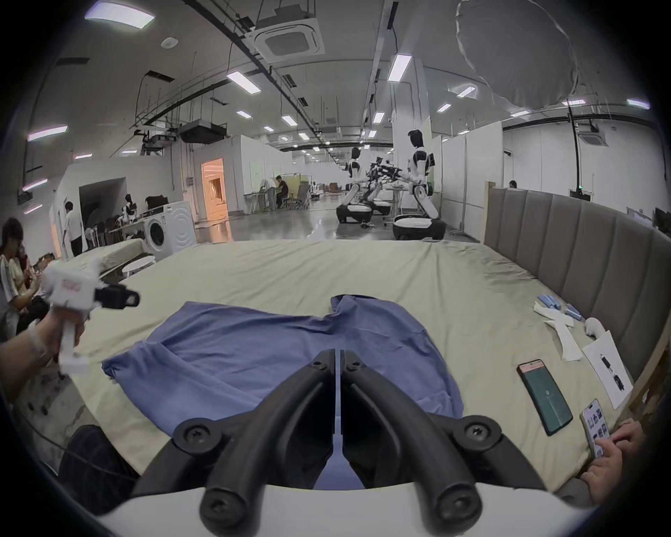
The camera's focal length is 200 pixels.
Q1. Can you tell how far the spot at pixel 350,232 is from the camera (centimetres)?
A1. 339.5 cm.

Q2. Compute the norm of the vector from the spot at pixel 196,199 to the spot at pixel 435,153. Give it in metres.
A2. 8.411 m.

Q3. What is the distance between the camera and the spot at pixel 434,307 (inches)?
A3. 18.0 in.

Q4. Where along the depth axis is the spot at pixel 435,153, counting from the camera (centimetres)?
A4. 366.2 cm.

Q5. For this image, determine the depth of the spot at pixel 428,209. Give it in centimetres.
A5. 243.2 cm.

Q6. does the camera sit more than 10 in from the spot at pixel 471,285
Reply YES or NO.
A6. YES.

